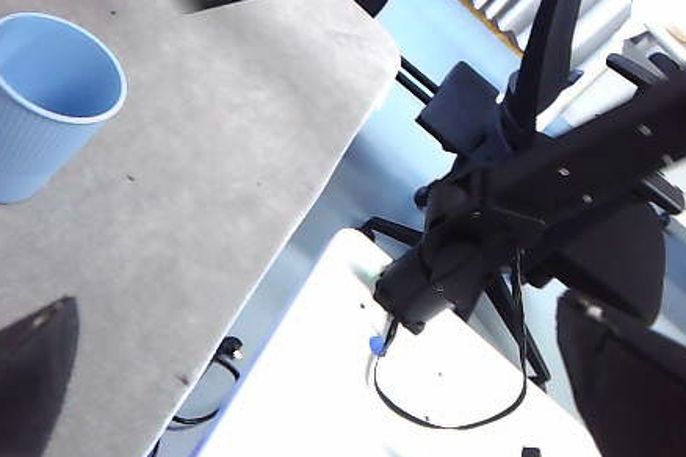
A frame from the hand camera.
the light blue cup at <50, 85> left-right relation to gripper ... left
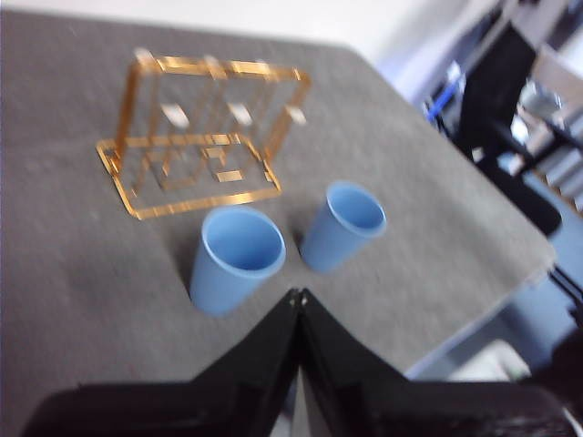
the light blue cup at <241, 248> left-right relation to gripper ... left
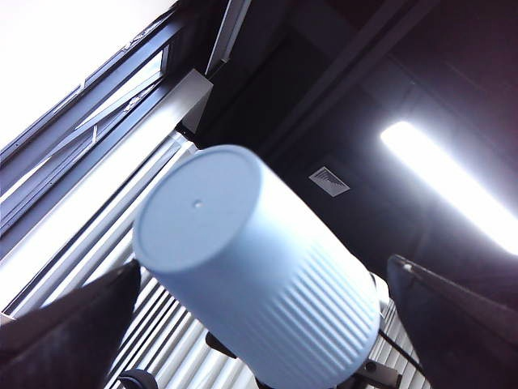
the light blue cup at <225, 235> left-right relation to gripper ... left
